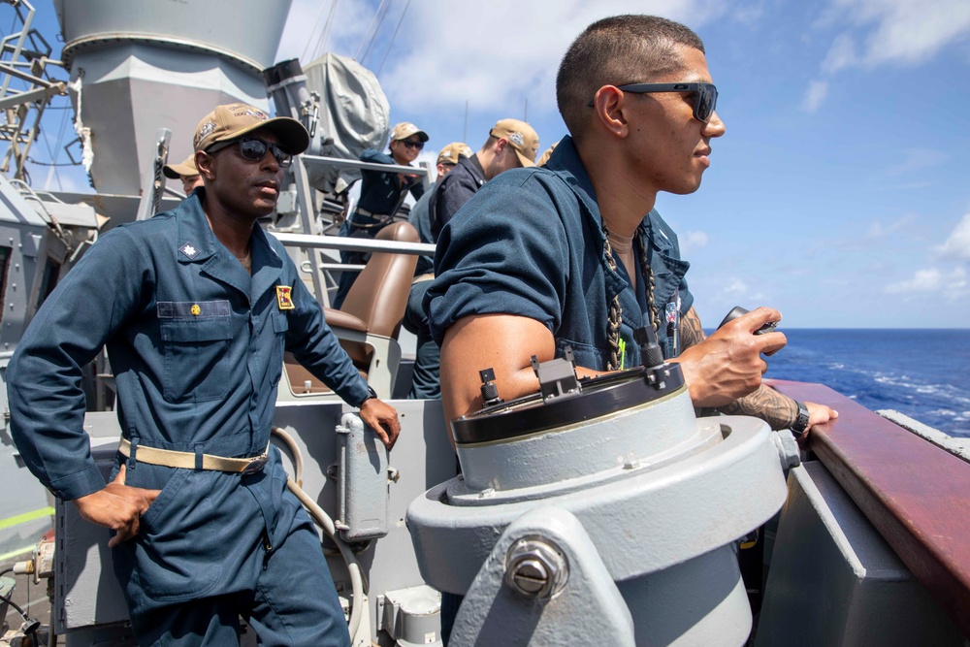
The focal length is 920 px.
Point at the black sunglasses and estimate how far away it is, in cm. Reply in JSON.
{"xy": [698, 90], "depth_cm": 128.3}
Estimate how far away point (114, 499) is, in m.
1.535
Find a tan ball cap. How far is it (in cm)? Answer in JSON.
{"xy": [245, 124], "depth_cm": 187.6}
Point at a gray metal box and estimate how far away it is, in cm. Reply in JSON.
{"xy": [361, 481], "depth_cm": 206.4}
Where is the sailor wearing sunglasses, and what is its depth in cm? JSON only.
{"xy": [599, 237], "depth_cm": 128.0}
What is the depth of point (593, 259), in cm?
128.5
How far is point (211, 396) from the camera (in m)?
1.678
